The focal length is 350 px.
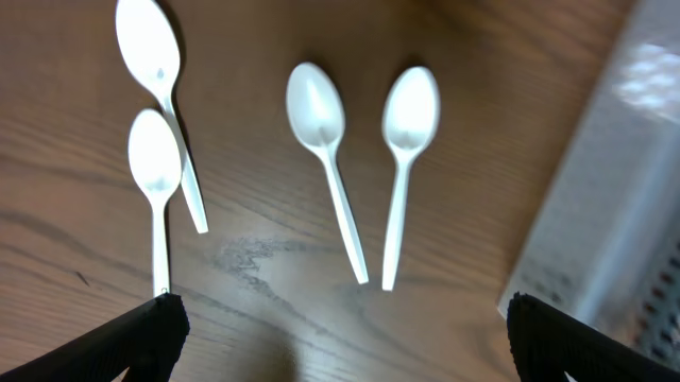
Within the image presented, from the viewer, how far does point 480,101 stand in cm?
25.8

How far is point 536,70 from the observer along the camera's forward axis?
0.845 feet

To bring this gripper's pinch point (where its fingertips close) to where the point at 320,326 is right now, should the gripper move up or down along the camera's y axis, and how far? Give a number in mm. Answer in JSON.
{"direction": "down", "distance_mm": 74}

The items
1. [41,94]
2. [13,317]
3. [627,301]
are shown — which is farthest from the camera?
[627,301]

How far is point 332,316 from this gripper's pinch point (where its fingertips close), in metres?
0.191

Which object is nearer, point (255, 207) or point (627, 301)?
point (255, 207)

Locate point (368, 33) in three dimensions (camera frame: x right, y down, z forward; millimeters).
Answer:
(18, -114, 247)

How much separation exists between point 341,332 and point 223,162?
6.37 inches

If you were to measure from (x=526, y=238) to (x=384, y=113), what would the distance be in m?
0.152

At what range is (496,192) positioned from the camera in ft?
0.880

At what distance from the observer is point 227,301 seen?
0.881ft

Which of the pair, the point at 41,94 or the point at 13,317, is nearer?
the point at 41,94

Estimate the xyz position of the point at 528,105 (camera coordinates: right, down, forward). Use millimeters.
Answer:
(141, -66, 261)

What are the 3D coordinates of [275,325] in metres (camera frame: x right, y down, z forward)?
(-0.053, 0.106, 0.273)

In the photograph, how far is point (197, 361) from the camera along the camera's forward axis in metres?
0.274

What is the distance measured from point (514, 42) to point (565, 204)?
13.0 centimetres

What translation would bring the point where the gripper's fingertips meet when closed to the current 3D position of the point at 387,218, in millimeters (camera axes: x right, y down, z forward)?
(35, -14, 171)

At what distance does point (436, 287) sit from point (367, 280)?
0.056m

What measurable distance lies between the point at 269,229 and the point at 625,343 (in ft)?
1.005

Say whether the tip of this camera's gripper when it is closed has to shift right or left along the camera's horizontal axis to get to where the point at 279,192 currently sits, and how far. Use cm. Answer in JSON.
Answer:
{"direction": "left", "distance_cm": 4.6}

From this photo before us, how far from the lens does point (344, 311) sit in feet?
0.901

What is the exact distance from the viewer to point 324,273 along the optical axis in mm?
269

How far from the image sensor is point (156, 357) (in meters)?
0.083

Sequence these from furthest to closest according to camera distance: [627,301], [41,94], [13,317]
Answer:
[627,301]
[13,317]
[41,94]

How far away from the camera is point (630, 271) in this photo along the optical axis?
11.02 inches

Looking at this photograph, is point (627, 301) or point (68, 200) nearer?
point (68, 200)

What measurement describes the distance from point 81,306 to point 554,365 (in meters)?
0.314
